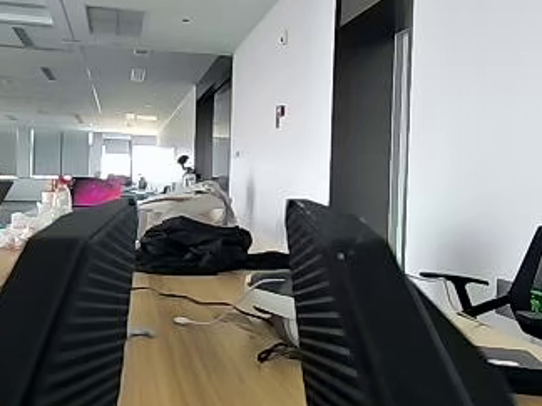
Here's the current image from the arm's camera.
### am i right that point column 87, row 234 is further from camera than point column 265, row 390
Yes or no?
no

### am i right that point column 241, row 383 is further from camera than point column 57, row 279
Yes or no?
yes

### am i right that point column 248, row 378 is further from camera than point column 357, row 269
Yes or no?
yes

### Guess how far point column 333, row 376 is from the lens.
Roughly 2.7 inches from the viewpoint.

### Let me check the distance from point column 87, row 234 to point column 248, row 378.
I get 21.6 inches.

